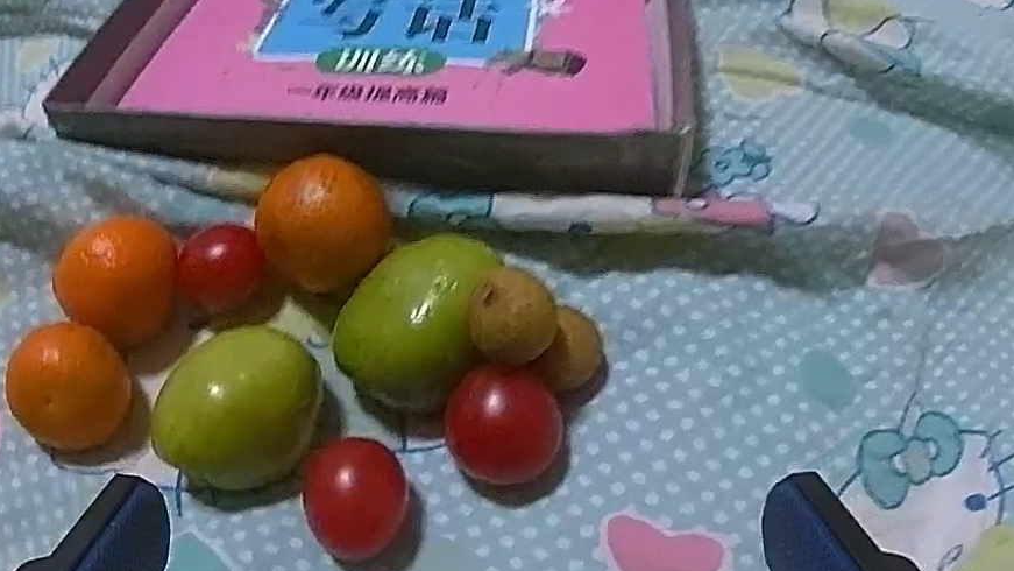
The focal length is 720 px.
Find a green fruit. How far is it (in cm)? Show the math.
Position in the image: (403, 332)
Edges: (364, 392), (481, 242)
Apparent size = sqrt((481 - 364)^2 + (392 - 242)^2) = 190 px
True size: about 5.3 cm
Distance = focal length * true size / apparent size = 720 * 5.3 / 190 = 20.1 cm
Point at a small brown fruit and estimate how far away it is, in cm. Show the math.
Position in the image: (512, 311)
Edges: (513, 268), (513, 365)
Apparent size = 365 - 268 = 97 px
True size: about 2.4 cm
Distance = focal length * true size / apparent size = 720 * 2.4 / 97 = 17.8 cm
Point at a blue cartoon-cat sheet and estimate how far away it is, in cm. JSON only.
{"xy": [940, 280], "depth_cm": 20.9}
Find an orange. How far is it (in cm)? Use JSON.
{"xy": [112, 280], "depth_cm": 19.3}
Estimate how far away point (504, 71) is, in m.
0.266
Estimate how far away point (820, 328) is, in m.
0.202
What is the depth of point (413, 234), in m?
0.221
